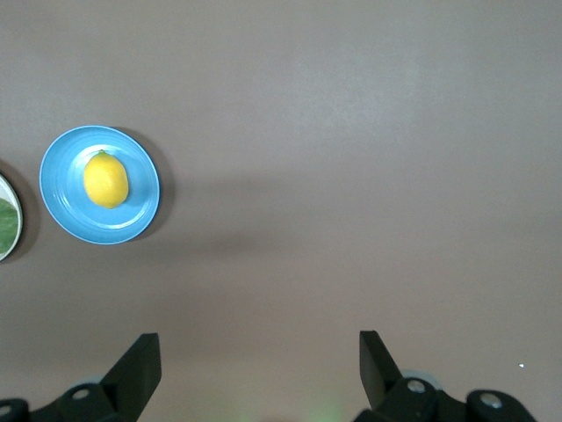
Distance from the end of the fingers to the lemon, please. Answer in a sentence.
The distance from the fingertips to the lemon is 449 millimeters.
